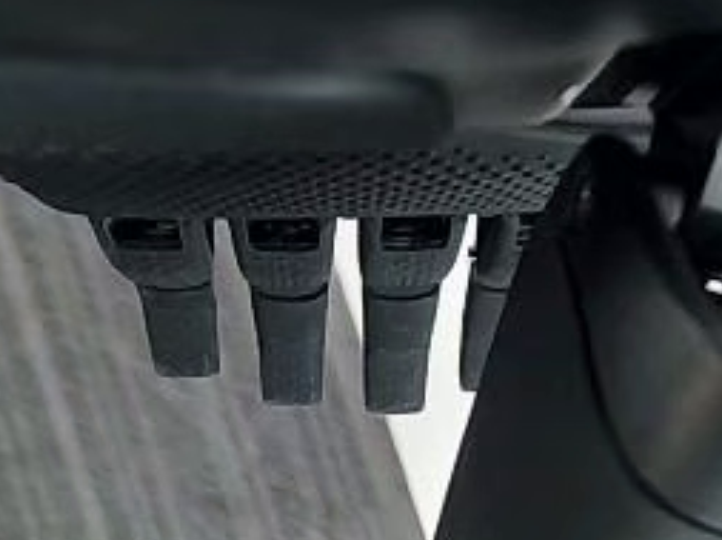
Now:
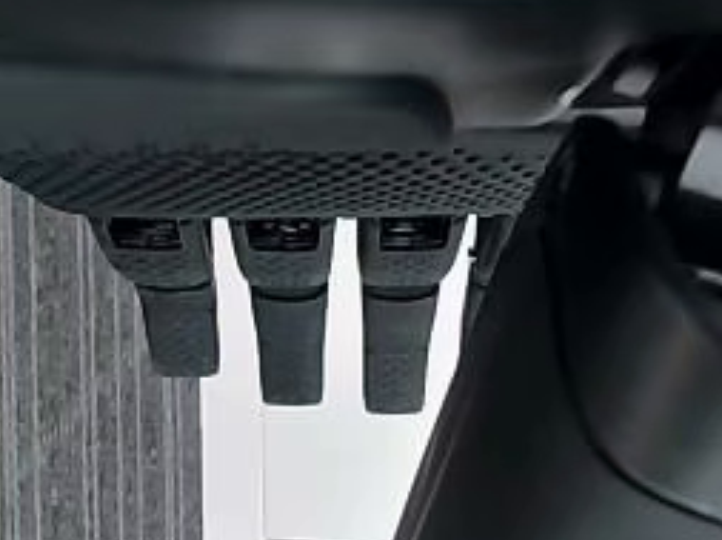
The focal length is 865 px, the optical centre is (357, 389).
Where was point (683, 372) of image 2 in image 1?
on the gripper
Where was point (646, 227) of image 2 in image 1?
on the gripper
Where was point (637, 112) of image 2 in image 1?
on the gripper
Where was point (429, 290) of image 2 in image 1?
on the gripper
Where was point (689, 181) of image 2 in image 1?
on the gripper
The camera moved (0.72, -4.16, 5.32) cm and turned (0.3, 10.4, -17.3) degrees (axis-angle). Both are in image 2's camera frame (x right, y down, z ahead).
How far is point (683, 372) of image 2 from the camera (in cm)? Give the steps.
Match in image 1: it moves with the camera, so can't triangulate
Depth by eye ≈ 5.2 cm
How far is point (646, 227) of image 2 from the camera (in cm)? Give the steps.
Match in image 1: it moves with the camera, so can't triangulate
Depth by eye ≈ 5.5 cm
